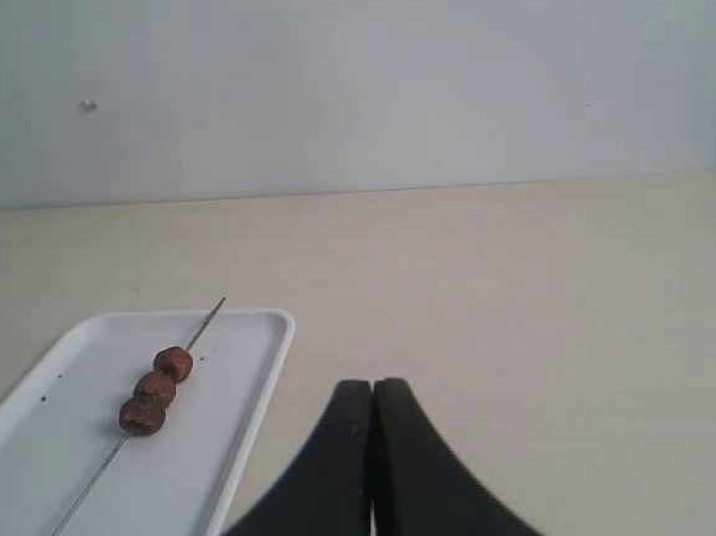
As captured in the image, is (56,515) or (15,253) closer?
(56,515)

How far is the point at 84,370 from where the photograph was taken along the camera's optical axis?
0.463 m

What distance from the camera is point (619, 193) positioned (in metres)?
0.608

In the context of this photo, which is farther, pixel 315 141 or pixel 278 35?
pixel 315 141

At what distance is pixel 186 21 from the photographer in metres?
0.597

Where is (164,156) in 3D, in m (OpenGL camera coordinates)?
(-0.219, 0.126, -0.692)

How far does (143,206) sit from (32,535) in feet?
1.459

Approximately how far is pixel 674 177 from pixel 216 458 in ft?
1.713

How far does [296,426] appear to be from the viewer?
0.387 metres

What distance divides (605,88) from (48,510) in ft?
1.846

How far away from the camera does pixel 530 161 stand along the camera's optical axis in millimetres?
637

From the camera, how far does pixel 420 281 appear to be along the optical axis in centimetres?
51.3

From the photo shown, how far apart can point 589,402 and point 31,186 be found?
2.201ft

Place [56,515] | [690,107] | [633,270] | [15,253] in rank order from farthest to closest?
[15,253], [690,107], [633,270], [56,515]

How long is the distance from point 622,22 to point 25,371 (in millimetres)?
578

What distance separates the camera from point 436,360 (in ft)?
1.387

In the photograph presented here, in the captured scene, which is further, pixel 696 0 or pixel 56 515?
pixel 696 0

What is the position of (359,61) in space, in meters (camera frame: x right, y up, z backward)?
(0.002, 0.204, -0.598)

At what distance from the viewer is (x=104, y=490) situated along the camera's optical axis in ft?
1.187

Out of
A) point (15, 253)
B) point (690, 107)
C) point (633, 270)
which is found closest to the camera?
point (633, 270)

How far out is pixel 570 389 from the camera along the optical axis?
386mm

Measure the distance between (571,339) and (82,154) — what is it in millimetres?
571

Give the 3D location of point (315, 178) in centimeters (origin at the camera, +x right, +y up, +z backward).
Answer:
(-4.8, 10.0, -68.4)
